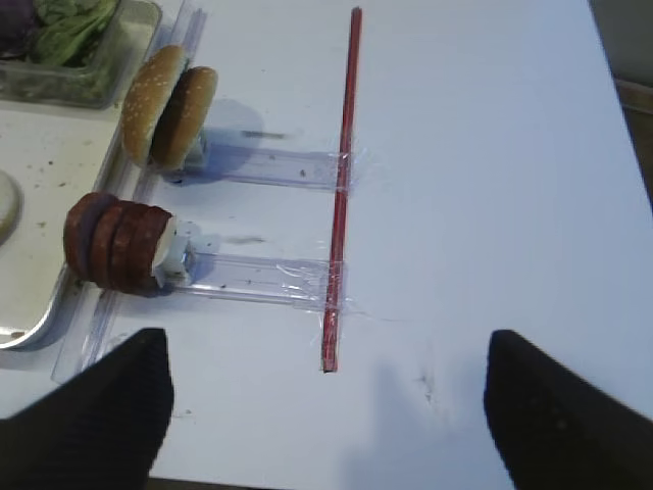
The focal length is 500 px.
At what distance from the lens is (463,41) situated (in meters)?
0.536

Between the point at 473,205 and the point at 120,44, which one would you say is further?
the point at 120,44

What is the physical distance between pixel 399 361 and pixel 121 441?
289 millimetres

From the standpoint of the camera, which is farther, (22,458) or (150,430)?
(150,430)

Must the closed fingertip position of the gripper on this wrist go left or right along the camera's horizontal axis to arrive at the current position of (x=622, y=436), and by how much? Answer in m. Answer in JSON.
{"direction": "right", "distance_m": 0.044}

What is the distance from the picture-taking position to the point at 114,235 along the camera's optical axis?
0.335 metres

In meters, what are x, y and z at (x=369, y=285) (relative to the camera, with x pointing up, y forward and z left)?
(-0.044, 0.392, -0.032)

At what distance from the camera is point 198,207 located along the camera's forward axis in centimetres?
41.9

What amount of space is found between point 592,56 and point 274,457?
0.501 metres

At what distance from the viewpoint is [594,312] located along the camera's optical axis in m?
0.388

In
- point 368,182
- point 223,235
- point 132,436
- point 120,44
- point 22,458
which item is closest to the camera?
point 22,458

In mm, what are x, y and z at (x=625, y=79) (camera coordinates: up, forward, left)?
(315, 1052, -622)

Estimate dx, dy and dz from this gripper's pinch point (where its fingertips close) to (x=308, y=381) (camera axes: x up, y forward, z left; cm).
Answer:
(-7.5, 23.5, 1.4)

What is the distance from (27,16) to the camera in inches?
18.28

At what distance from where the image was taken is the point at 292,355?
362mm

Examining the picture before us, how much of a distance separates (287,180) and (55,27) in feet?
0.845

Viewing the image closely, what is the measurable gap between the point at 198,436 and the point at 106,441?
0.268 metres

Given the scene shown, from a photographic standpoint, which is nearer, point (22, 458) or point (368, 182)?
point (22, 458)

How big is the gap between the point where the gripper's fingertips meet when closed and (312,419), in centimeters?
24.3

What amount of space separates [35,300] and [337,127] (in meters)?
0.287

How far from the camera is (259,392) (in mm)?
349

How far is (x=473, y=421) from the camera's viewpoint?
345mm

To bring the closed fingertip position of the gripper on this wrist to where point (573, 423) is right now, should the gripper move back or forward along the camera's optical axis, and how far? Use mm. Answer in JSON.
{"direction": "back", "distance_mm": 39}

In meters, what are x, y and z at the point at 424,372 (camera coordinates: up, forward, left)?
(-0.103, 0.360, -0.069)

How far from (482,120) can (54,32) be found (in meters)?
0.407

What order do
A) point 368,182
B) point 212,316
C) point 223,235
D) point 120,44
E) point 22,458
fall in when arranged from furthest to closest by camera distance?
point 120,44 > point 368,182 > point 223,235 > point 212,316 > point 22,458

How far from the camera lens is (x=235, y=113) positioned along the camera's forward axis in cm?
47.2
